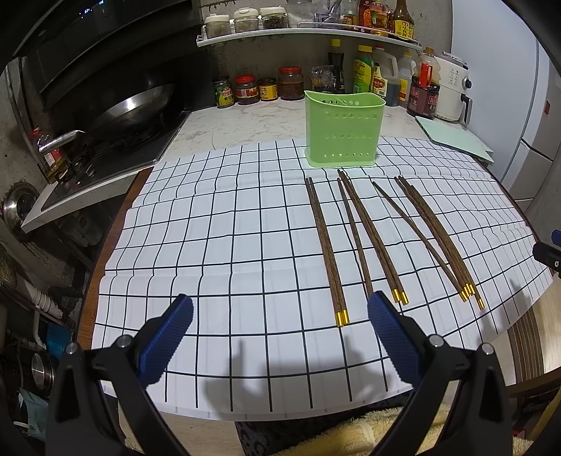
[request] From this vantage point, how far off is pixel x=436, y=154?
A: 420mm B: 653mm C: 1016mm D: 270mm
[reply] A
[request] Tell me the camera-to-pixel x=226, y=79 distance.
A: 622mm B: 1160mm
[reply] A
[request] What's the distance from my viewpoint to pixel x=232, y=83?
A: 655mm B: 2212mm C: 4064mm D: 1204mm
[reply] A
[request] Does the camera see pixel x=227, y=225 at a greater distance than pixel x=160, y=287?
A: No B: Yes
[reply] B
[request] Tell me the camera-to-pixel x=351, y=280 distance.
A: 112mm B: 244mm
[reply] B
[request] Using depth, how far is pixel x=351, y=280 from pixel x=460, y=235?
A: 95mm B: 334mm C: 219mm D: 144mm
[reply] C
